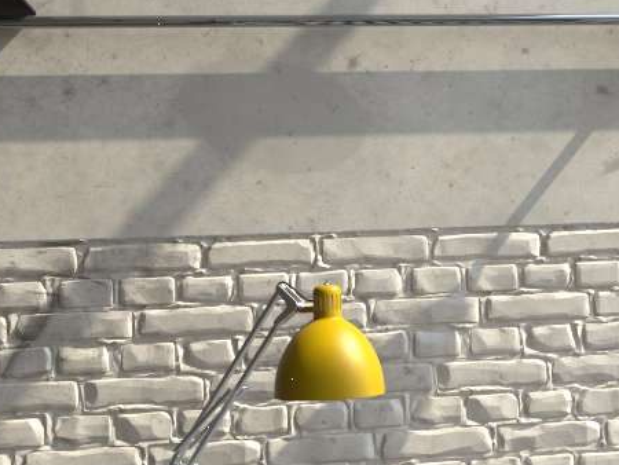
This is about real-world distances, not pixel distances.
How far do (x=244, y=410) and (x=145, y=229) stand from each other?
1.59 ft

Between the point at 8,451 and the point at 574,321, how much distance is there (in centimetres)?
135

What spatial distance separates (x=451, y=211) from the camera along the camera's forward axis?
295 cm

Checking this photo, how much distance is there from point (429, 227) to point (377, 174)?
18 centimetres

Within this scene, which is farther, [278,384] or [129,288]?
[129,288]

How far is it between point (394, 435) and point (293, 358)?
81cm

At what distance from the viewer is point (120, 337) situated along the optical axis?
115 inches

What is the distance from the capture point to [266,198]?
2.94m

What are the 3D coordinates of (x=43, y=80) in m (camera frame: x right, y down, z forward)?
(-0.62, -0.36, 2.93)

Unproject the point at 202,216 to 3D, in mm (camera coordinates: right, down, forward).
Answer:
(-248, -39, 2930)

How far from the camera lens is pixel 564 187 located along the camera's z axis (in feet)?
9.70

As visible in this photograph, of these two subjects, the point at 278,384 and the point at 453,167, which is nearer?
the point at 278,384

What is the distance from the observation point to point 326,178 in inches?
116

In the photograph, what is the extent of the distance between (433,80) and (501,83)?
17cm

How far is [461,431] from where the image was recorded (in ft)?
9.61

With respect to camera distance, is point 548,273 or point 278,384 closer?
point 278,384

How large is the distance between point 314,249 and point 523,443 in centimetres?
69

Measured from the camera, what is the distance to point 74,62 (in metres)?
2.94

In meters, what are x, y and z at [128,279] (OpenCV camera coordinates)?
(-0.42, 0.11, 2.92)

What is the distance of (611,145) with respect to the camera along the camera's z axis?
2.96m

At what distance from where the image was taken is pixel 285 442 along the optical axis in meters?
2.92
